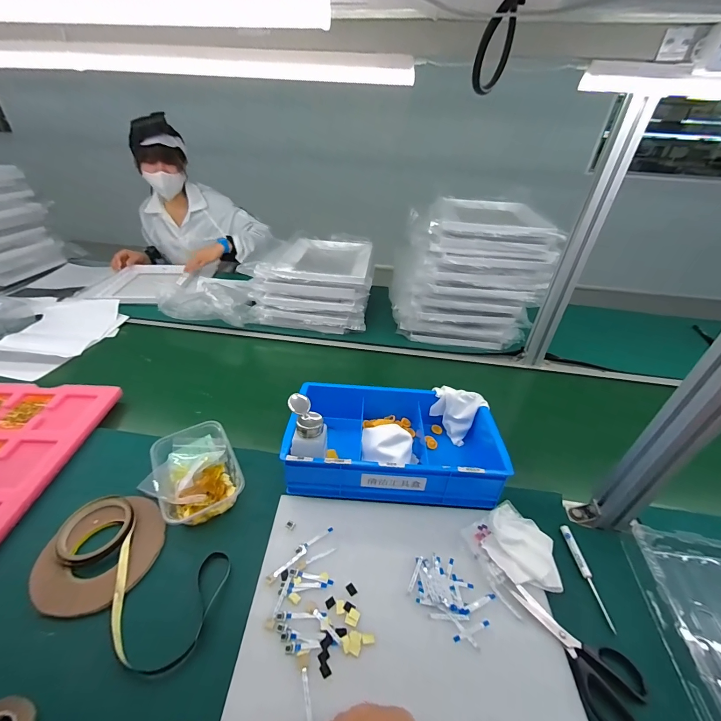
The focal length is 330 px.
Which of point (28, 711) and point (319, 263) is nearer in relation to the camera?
point (28, 711)

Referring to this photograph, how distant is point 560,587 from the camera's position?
1.417 ft

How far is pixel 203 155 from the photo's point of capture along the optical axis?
1.49 metres

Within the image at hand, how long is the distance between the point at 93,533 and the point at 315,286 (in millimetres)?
675

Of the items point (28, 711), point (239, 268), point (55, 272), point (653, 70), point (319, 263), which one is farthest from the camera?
point (55, 272)

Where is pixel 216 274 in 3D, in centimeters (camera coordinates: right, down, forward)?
(-59.0, -35.3, 136.3)

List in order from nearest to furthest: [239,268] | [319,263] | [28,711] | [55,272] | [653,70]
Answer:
[28,711]
[653,70]
[239,268]
[319,263]
[55,272]

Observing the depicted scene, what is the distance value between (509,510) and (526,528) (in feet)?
0.11

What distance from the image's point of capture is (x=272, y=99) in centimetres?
134.1

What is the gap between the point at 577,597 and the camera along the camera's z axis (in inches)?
17.00

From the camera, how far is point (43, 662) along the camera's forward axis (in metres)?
0.38

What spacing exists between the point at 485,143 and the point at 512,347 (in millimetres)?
867

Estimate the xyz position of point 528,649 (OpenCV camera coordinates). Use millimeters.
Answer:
(194, 332, 383)

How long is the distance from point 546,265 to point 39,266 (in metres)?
1.69

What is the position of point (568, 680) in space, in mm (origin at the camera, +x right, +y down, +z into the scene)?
(228, 351, 366)

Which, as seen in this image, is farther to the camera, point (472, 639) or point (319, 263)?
point (319, 263)

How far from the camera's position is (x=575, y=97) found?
1.00 meters

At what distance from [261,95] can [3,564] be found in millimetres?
1594

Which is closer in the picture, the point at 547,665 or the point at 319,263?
the point at 547,665

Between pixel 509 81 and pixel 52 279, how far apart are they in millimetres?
1779

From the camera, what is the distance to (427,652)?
0.39 m

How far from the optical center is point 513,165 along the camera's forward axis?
1238 mm

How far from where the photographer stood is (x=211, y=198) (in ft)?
4.33
